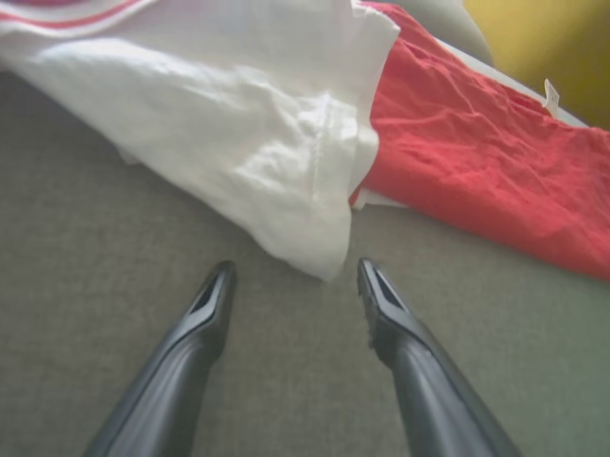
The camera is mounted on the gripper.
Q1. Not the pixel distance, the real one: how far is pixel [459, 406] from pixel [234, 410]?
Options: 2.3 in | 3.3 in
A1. 2.3 in

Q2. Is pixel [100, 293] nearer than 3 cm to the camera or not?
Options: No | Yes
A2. No

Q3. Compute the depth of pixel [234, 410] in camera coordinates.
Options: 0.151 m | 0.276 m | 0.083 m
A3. 0.083 m

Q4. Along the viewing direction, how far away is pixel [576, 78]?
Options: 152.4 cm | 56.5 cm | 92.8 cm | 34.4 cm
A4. 56.5 cm

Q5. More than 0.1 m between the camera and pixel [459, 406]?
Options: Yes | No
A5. No

